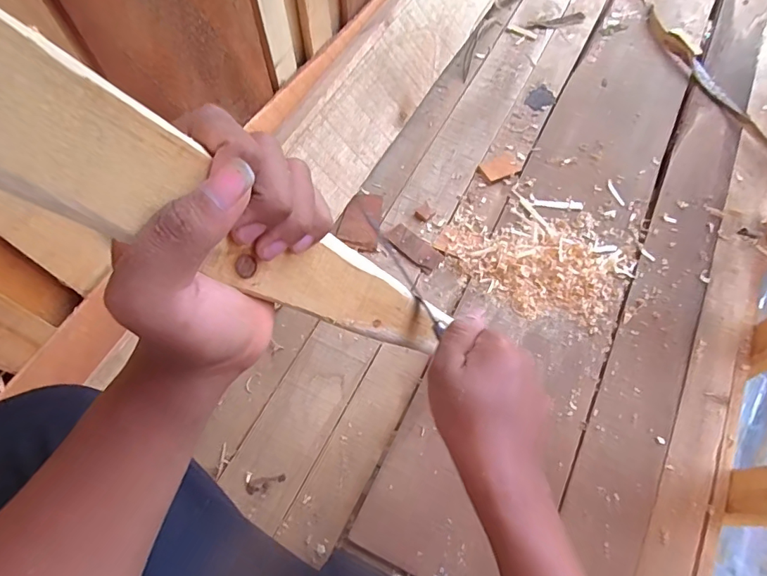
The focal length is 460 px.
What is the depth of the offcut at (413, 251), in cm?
65.5
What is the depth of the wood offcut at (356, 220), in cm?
67.0
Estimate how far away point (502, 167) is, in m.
0.72
